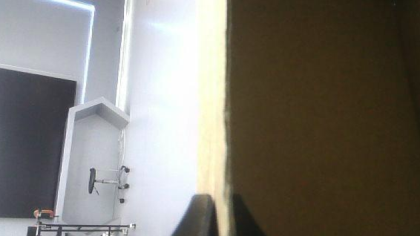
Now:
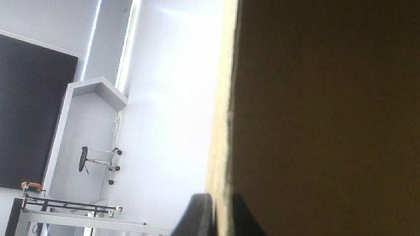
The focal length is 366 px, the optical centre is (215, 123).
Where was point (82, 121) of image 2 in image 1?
[87, 143]
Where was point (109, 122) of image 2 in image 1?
[113, 141]
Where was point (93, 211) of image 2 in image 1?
[108, 231]
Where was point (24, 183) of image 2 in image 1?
[36, 211]
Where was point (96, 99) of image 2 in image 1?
[98, 120]
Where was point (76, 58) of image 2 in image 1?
[75, 82]
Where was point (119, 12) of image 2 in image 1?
[112, 33]
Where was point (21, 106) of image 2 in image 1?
[26, 135]
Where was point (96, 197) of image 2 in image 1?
[109, 217]
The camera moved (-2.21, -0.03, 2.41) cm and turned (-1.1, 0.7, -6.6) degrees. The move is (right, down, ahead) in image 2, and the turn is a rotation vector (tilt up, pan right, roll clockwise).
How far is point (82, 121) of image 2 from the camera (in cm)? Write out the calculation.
Match in image 1: (87, 143)
Lens distortion: small
With the camera's turn undone = (87, 143) rotated by (1.1, -0.7, 6.6) degrees = (81, 121)
Parallax in x = 81 − 82 = -1 px, too small to triangulate
Depth ≈ 469.5 cm
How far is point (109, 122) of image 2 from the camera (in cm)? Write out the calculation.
Match in image 1: (113, 141)
Lens distortion: small
With the camera's turn undone = (113, 141) rotated by (1.1, -0.7, 6.6) degrees = (107, 122)
Parallax in x = 107 − 109 = -2 px, too small to triangulate
Depth ≈ 484.4 cm
